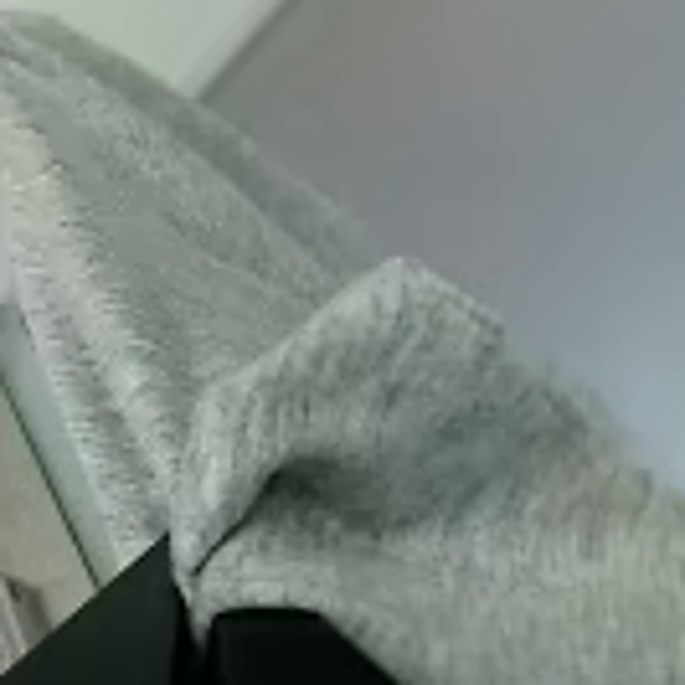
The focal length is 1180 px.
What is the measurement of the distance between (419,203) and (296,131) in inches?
7.94

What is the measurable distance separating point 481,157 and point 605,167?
0.339 ft

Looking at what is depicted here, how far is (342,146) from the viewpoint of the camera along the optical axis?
927 millimetres

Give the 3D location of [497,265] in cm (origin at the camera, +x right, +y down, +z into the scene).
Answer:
(9.3, -4.6, 74.0)

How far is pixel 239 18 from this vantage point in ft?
3.71

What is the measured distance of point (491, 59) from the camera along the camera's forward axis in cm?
86.5

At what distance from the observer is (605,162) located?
73.5 cm

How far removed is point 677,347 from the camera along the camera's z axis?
61.9 cm

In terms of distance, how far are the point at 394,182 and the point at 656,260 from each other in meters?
0.24

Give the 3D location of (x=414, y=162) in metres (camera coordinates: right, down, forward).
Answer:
(0.050, -0.127, 0.855)

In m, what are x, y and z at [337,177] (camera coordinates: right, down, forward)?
(-0.005, -0.124, 0.908)

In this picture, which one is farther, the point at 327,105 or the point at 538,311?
the point at 327,105

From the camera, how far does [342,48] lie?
100.9 centimetres

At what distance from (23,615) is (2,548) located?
101 mm

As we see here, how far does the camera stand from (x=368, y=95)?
944 millimetres

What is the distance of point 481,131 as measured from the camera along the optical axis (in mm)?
827

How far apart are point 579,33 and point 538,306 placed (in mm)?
219

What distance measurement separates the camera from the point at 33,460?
916 millimetres

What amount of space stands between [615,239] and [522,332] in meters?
0.07
